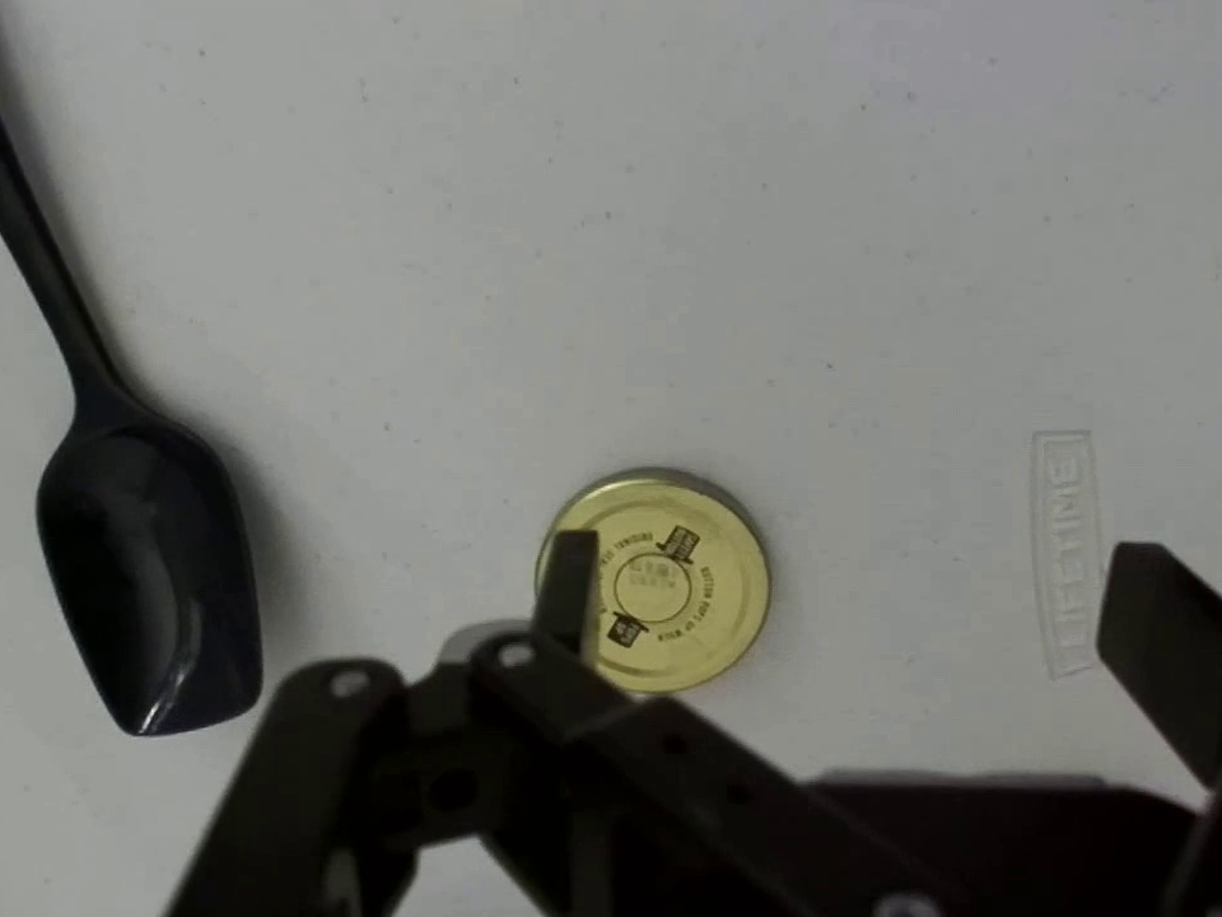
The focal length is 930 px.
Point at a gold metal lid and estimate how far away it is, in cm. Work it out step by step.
Location: (682, 577)
Edge pixels: (632, 472), (705, 681)
Apparent size = √((705 − 632)² + (681 − 472)²) = 221 px
True size ≈ 6.4 cm
Depth = focal length × true size ÷ apparent size = 930 × 6.4 ÷ 221 = 26.9 cm
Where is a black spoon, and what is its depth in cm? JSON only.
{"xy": [140, 524], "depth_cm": 24.0}
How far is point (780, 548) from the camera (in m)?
0.263
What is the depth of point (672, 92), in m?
0.227
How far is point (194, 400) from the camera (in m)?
0.251
